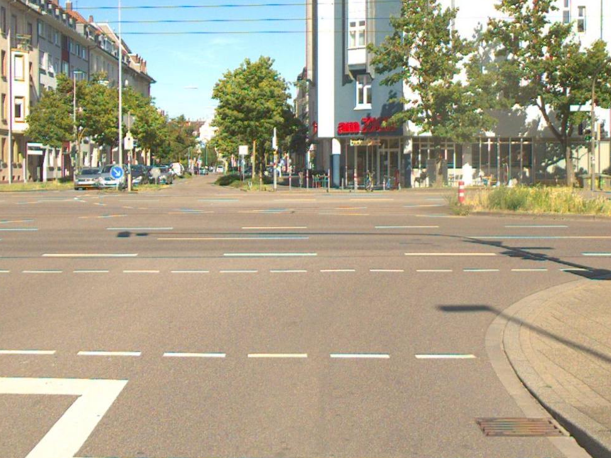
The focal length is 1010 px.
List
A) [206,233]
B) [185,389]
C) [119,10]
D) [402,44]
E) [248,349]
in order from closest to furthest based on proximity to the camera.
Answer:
[185,389] → [248,349] → [206,233] → [119,10] → [402,44]

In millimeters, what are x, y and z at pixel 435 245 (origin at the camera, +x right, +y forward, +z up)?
(2331, 18175, -283)

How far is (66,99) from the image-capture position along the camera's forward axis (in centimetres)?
7954

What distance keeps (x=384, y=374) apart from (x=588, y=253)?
9.85 metres

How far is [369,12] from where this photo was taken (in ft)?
197

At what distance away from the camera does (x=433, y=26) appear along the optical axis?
50.2 metres

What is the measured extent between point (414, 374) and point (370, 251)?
9.32 meters

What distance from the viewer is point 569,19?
61.7m

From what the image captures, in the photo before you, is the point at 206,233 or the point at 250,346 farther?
the point at 206,233

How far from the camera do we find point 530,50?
56369mm

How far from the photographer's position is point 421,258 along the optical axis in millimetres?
16025

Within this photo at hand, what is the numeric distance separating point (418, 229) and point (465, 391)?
49.0ft

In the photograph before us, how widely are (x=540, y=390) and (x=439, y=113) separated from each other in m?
44.1

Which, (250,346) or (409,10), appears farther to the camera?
(409,10)

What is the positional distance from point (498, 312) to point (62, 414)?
560cm

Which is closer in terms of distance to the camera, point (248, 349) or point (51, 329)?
point (248, 349)

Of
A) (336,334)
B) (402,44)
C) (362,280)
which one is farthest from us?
(402,44)

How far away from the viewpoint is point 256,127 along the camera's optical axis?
7628 cm

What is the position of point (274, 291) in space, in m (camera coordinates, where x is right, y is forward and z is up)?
(-0.37, 12.41, -0.73)

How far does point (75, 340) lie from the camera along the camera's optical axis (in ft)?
29.9

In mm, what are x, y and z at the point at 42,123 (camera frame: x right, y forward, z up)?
(-19123, 73873, 7351)

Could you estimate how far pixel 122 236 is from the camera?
2059 cm

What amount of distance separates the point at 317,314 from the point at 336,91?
52.8 metres
